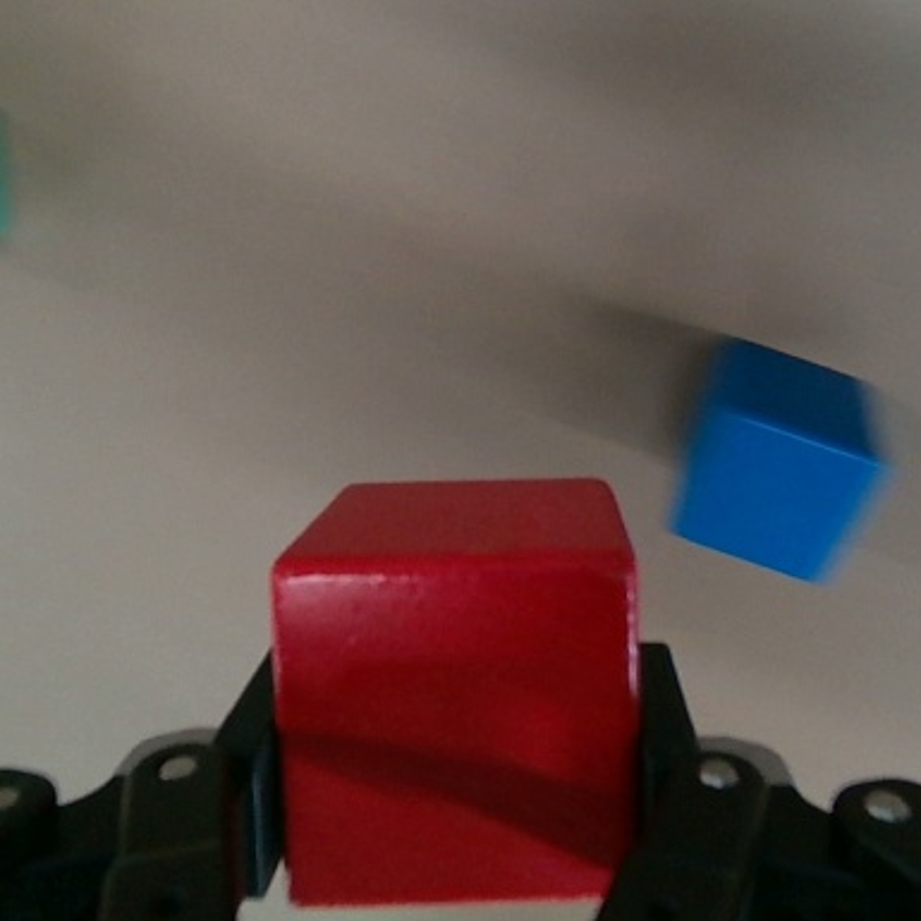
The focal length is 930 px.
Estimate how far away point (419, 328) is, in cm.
33.0
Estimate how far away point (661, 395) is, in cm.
32.1
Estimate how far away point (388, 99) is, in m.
0.296
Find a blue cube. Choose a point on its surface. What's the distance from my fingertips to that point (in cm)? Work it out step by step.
Where the fingertips would meet: at (478, 687), depth ≈ 16.4 cm
Blue cube: at (785, 467), depth ≈ 26.9 cm
Ahead = object depth - fingertip depth = 26.9 - 16.4 = 10.5 cm
Right of the fingertips ≈ 8.2 cm
Down from the fingertips ≈ -2.6 cm
Distance = √(ahead² + right² + down²) = √(10.5² + 8.2² + (-2.6)²) = 13.6 cm
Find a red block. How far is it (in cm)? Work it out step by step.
Pixel: (455, 639)
Edge pixels: (279, 696), (638, 688)
Apparent size = √((638 - 279)² + (696 - 688)²) = 359 px
True size ≈ 5.0 cm
Depth = focal length · true size / apparent size = 930 · 5.0 / 359 = 13.0 cm
